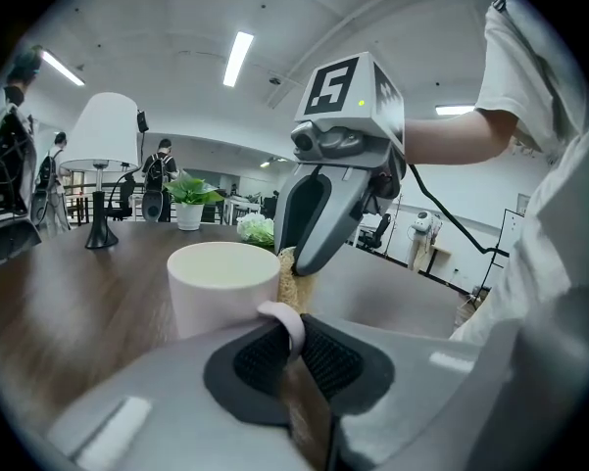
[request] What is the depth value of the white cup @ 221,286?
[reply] It's roughly 7.9 cm from the lens.
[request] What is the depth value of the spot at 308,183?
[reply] It's roughly 14.4 cm from the lens.
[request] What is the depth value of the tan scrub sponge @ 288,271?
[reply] It's roughly 11.7 cm from the lens.
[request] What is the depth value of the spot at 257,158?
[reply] It's roughly 421.6 cm from the lens.
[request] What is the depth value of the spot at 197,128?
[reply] It's roughly 245.2 cm from the lens.
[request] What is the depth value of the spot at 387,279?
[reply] It's roughly 35.1 cm from the lens.
